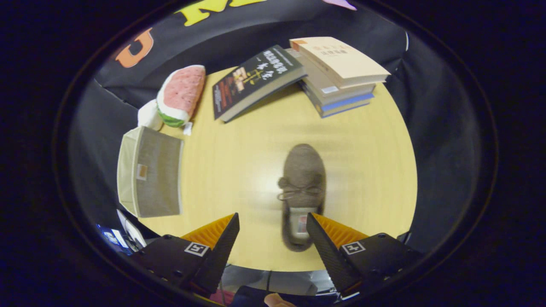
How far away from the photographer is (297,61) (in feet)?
0.775

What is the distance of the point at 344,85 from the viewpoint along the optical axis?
232 mm

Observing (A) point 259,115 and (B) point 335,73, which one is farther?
(A) point 259,115

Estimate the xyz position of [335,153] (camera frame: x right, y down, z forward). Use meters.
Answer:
(0.134, -0.007, 0.298)

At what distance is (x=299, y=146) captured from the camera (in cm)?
25.5

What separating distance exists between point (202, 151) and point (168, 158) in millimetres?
117

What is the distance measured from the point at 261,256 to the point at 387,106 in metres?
0.620

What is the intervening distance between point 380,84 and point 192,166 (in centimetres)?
70.6

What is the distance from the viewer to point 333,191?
0.279 m

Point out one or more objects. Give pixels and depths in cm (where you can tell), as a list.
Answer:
- grey-brown knitted lace-up shoe (302, 187)
- black paperback book (256, 81): 28.1 cm
- pale yellow wooden tabletop (367, 149): 28.5 cm
- watermelon-slice plush toy (181, 96): 30.9 cm

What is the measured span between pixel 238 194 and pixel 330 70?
0.393 metres

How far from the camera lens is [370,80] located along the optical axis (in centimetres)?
21.8

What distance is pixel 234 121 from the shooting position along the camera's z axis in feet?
1.181

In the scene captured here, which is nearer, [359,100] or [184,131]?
[359,100]

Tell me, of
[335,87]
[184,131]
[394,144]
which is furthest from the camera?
[184,131]

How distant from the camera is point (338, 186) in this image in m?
0.280

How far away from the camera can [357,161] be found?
0.284 meters

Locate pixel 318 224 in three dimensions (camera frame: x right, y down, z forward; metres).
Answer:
(0.039, 0.074, 0.111)
